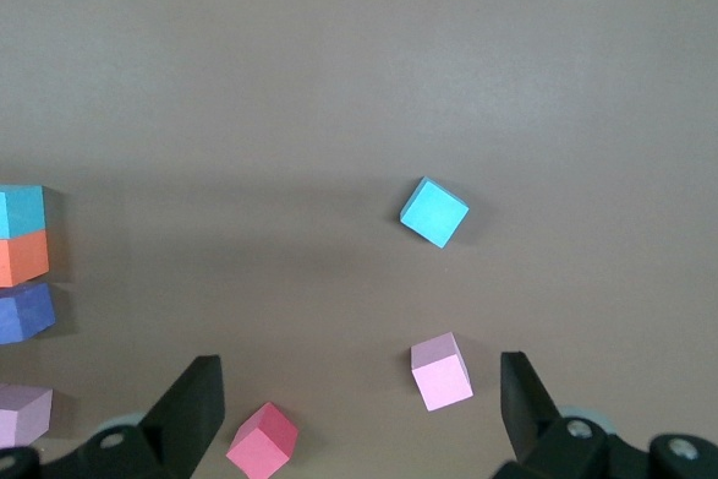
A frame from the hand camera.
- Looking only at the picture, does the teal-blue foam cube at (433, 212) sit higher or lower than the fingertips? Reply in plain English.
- In the picture, the teal-blue foam cube at (433, 212) appears higher than the fingertips.
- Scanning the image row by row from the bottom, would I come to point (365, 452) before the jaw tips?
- Yes.
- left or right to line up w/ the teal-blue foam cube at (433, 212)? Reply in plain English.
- Relative to my fingers, the teal-blue foam cube at (433, 212) is on my right.
